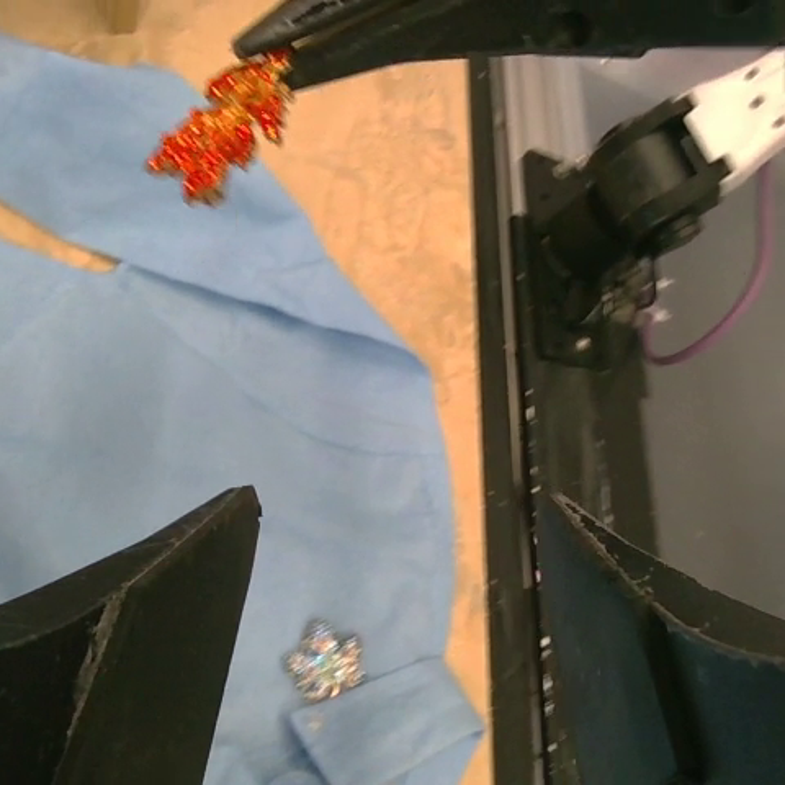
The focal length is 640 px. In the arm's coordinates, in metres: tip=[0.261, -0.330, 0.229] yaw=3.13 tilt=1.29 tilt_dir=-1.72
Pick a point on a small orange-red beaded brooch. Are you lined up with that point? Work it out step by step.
Small orange-red beaded brooch: pixel (249, 97)
Where the gripper would land if lowered straight down: (216, 596)
Error right in the picture ≈ -0.049 m, ignoring height (the point only appears right of the landing spot because of the viewpoint)
Error up in the picture ≈ 0.078 m
Picture right, in the arm's axes = (cos(yaw), sin(yaw)) = (cos(3.13), sin(3.13)) = (-1.000, 0.012)
Picture up, in the arm's axes = (-sin(yaw), cos(yaw)) = (-0.012, -1.000)
Move = error right × picture right + error up × picture up = -0.049 × (-1.000, 0.012) + 0.078 × (-0.012, -1.000) = (0.048, -0.079) m
Goal = tip + move = (0.261, -0.330) + (0.048, -0.079) = (0.309, -0.409) m
Distance to move = √(0.048² + (-0.079)²) = 0.092 m
Lined up (within 0.02 m)? 0.092 ≥ 0.02, so no
